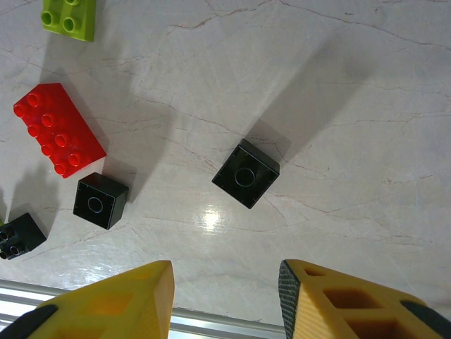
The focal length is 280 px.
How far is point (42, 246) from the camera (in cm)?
26.8
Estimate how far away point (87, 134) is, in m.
0.209
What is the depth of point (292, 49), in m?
0.167
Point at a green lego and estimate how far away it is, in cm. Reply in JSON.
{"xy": [68, 17], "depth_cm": 17.4}
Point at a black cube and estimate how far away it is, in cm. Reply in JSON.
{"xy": [244, 174], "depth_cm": 17.7}
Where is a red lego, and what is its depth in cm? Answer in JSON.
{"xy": [58, 138], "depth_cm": 19.6}
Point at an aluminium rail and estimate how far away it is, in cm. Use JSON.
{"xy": [211, 318], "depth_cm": 25.3}
